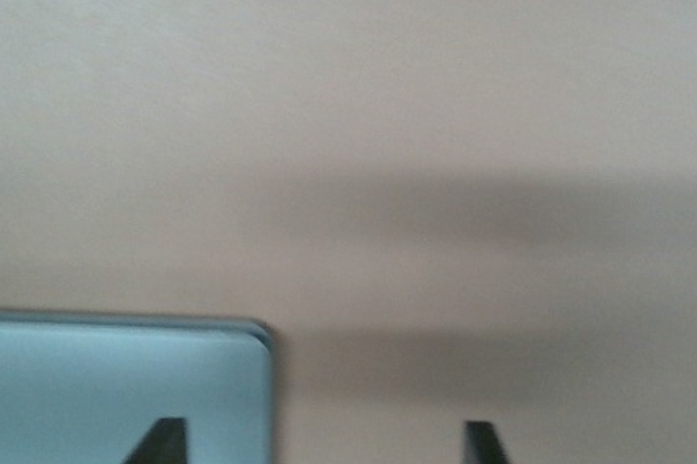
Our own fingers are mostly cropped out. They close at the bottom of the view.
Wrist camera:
[INFO] hand lateral shift for the laptop seen at (52, 428): 13.7 centimeters to the left
[INFO] the laptop seen at (52, 428) depth: 28.5 centimeters
